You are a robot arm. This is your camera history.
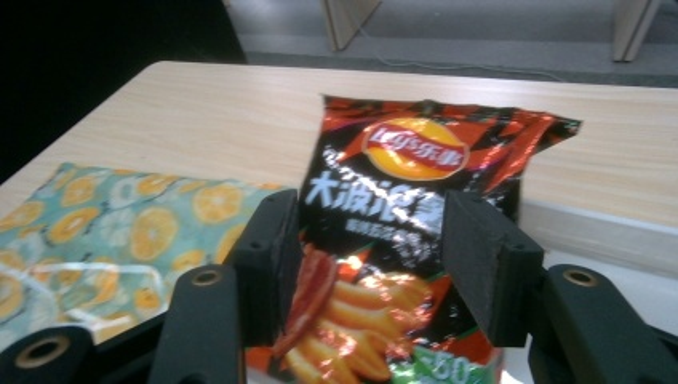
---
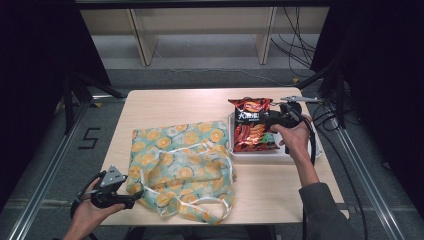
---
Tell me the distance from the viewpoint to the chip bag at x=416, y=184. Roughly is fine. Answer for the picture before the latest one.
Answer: about 198mm
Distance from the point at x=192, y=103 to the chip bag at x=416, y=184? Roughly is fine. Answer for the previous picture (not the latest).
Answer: about 400mm
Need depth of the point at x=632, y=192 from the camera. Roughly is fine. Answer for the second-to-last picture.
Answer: about 283mm
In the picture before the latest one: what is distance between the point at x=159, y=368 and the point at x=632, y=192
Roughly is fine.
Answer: about 356mm
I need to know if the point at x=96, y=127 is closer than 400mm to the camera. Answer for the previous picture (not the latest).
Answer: nope
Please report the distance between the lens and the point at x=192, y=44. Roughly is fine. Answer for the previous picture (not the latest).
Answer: about 1364mm
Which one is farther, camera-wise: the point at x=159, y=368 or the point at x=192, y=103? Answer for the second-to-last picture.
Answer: the point at x=192, y=103
